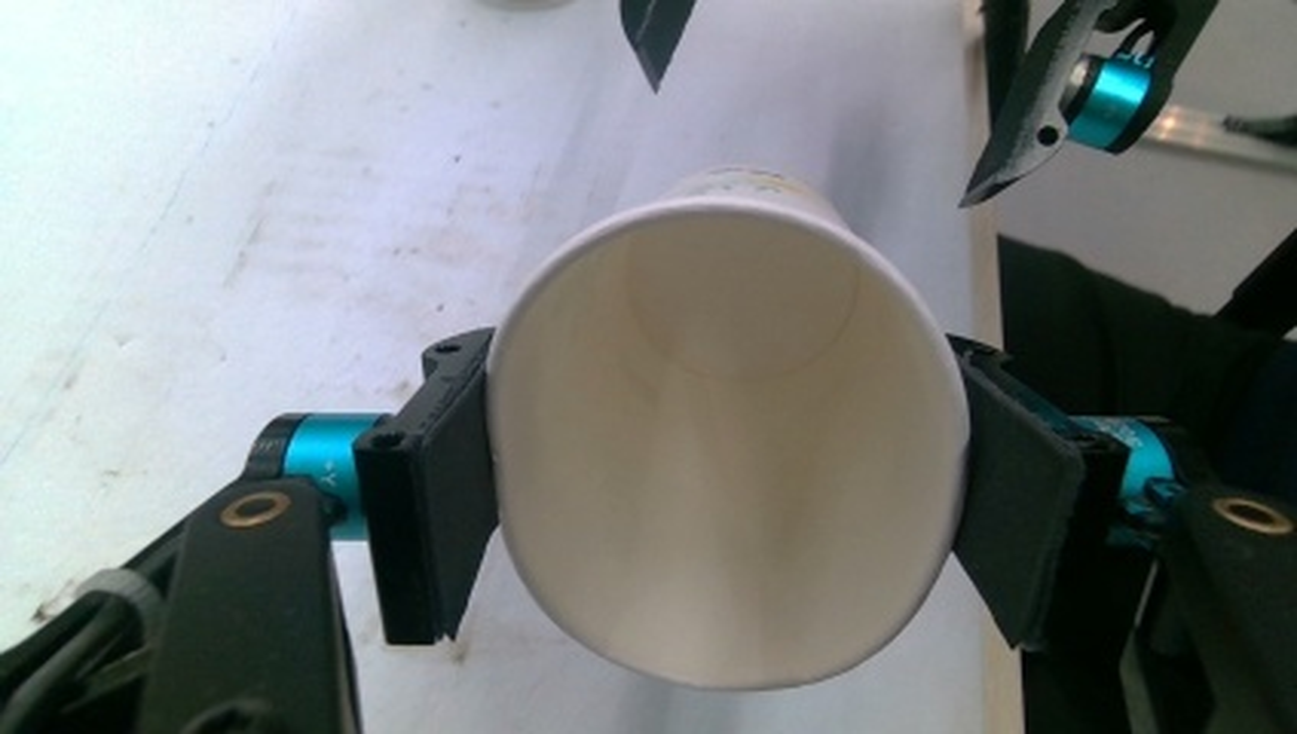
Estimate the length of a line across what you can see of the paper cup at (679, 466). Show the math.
True span ~ 6.6 cm
Edge pixels: (508, 550), (943, 339)
Span in the image = sqrt((943 - 508)**2 + (550 - 339)**2) = 483 px
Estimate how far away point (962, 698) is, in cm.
17.7
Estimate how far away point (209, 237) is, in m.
0.246
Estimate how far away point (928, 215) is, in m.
0.250
